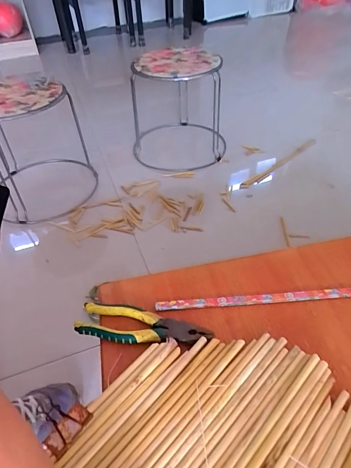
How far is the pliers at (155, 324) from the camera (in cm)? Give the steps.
Opposite edges: (75, 323), (211, 338)
Physical size across the view ~ 19.0 cm
Apparent size = sqrt((211 - 75)**2 + (338 - 323)**2) = 137 px
Focal length ~ 320 px
Distance from the camera = focal length * physical size / apparent size = 320 * 19.0 / 137 = 44.4 cm
